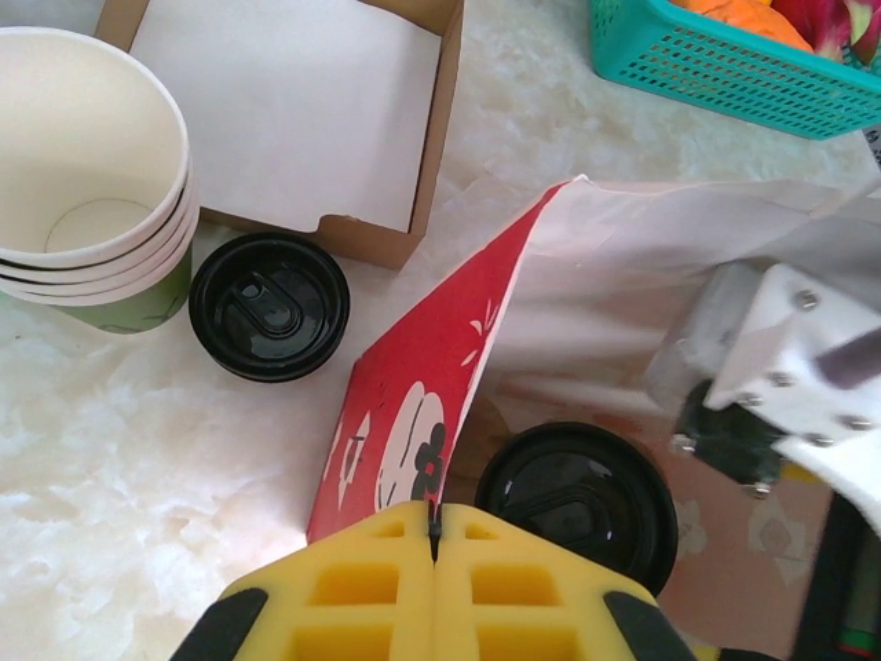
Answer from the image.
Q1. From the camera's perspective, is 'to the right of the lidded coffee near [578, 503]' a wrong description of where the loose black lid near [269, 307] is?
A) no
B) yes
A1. B) yes

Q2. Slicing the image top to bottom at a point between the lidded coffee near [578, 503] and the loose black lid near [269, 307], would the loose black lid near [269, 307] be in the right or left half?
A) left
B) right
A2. A) left

